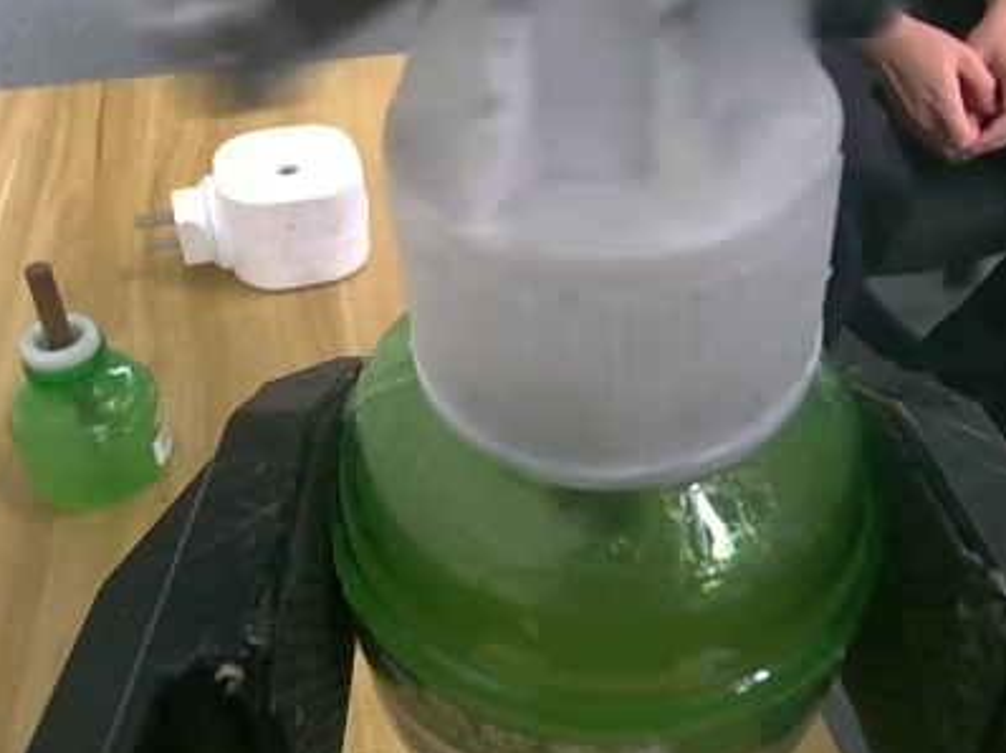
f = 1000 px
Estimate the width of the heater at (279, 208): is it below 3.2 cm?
No.

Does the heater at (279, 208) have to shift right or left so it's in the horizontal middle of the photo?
right

